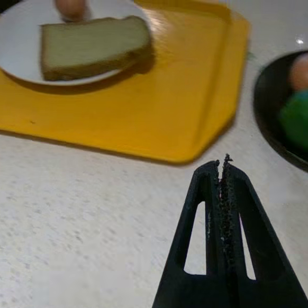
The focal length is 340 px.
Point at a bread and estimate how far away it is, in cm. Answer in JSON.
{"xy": [93, 46], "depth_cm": 39.4}
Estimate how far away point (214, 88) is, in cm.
38.6
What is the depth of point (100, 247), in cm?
30.2
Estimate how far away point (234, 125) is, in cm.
38.5
